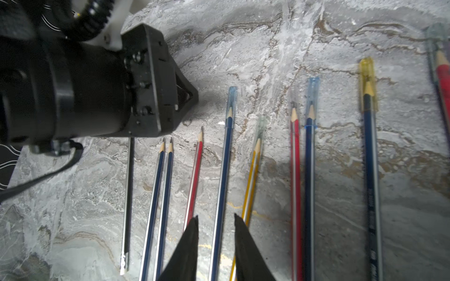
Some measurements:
(1) to reach the striped pencils at <309, 170> the gripper should move how much each direction in its frame
[A] left 78 mm, up 4 mm, forward 47 mm
[B] right 78 mm, up 4 mm, forward 47 mm
Solution: B
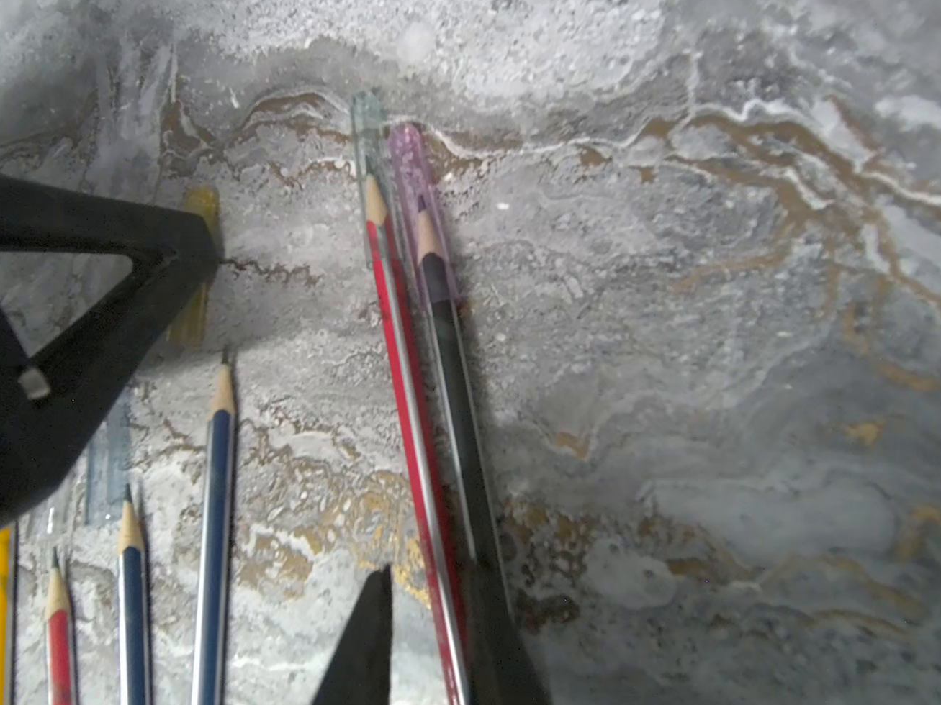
(2) to reach the black pencil at <458, 390> the gripper should move how much each direction in its frame
[A] right 5 mm, up 22 mm, forward 36 mm
[B] right 5 mm, down 22 mm, forward 36 mm
Solution: A
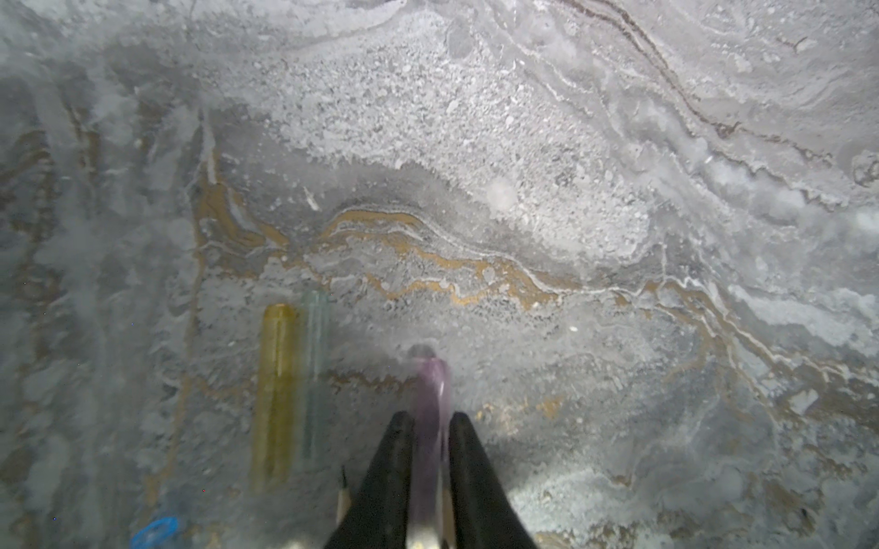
(3) to reach the yellow cover at <278, 380> the gripper should move how much each direction in its frame
[A] right 45 mm, up 18 mm, forward 3 mm
[B] left 45 mm, up 18 mm, forward 3 mm
Solution: B
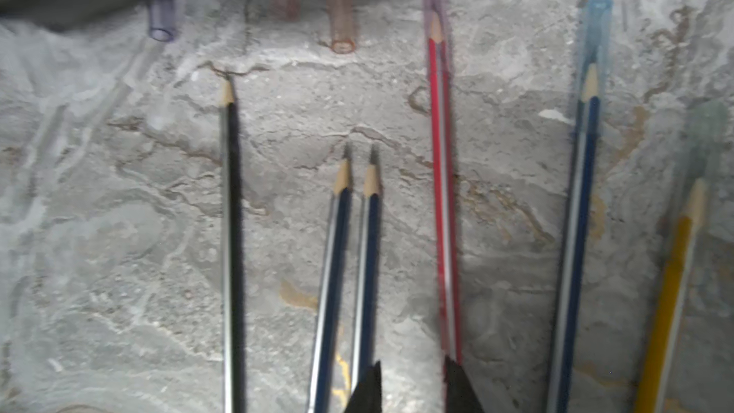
(4) to reach the pencils at <443, 209> the gripper should move how much each direction in its frame
[A] right 9 mm, up 25 mm, forward 49 mm
[B] right 9 mm, down 25 mm, forward 49 mm
Solution: A
